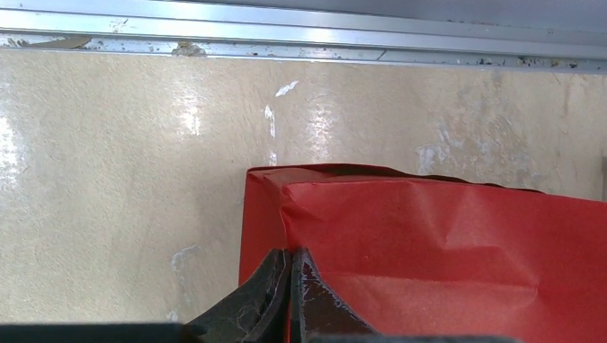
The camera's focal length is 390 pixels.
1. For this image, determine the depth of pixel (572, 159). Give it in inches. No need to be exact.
It's roughly 11 in from the lens.
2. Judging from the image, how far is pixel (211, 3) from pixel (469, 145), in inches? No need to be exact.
Best guess: 7 in.
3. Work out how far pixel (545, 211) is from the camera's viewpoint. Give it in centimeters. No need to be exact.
It's about 21 cm away.
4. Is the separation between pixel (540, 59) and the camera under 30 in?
Yes
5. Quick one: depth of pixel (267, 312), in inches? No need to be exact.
About 3 in from the camera.
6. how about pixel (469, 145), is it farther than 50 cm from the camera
No
